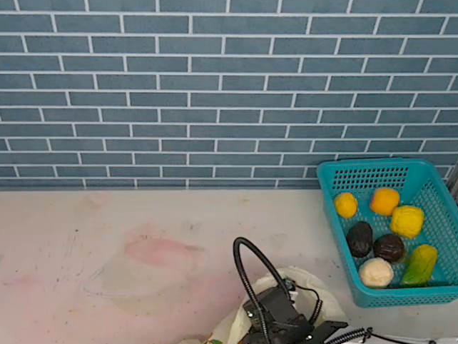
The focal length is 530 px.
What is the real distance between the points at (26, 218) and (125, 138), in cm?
29.1
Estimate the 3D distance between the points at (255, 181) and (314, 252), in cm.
24.0
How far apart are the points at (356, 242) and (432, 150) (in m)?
0.320
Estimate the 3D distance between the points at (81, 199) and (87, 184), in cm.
5.8
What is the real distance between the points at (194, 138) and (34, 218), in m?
0.404
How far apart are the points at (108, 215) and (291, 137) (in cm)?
44.5
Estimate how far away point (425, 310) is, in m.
1.031
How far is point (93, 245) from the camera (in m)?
1.146
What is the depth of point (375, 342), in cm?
61.2
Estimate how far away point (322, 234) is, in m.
1.164
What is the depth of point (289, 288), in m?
0.866
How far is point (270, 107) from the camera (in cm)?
110.5
